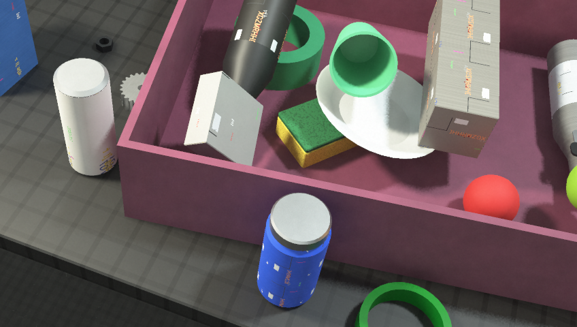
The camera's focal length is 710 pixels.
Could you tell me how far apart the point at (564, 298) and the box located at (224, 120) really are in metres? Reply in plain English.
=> Best guess: 0.395 m.
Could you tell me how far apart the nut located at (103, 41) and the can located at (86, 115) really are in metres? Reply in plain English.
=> Best guess: 0.235 m.
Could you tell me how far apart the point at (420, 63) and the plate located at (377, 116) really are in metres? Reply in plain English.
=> Best guess: 0.162 m.
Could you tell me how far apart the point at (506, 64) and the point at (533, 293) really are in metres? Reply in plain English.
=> Best guess: 0.362 m.
